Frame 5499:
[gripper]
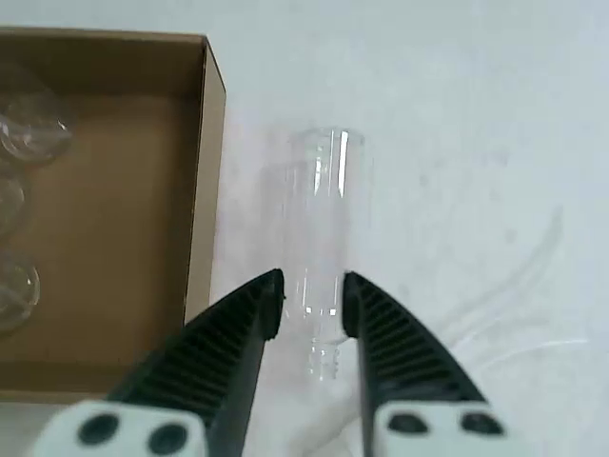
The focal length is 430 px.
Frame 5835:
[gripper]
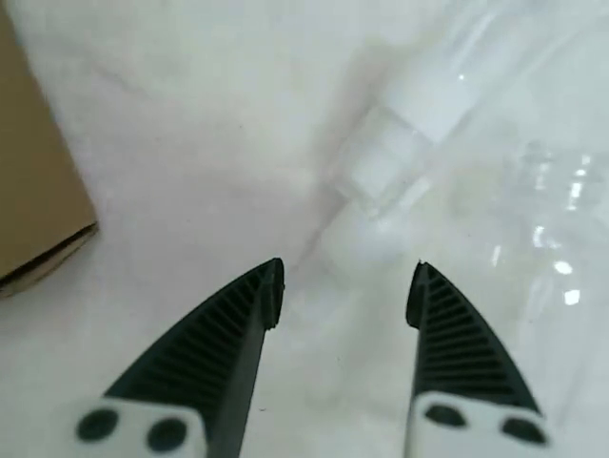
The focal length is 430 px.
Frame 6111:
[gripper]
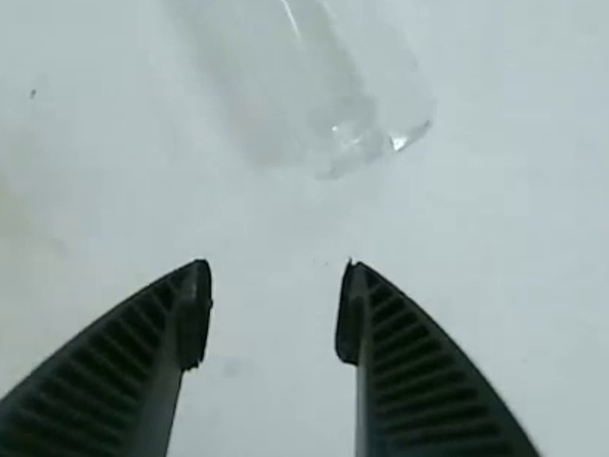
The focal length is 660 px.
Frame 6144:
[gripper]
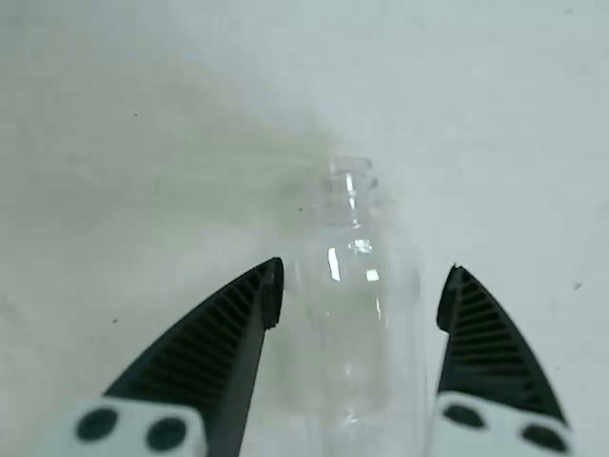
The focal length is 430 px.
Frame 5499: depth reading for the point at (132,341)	21 cm.
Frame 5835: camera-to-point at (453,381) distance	9 cm.
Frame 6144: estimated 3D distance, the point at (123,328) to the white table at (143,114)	8 cm.
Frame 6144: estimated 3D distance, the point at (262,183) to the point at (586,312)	12 cm.
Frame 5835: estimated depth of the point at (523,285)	15 cm.
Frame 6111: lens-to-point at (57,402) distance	9 cm.
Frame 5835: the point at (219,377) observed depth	9 cm.
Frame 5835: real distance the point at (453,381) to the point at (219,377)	5 cm.
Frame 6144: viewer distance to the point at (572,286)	15 cm.
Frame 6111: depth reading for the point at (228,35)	22 cm.
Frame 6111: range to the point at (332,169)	22 cm.
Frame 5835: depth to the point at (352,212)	14 cm.
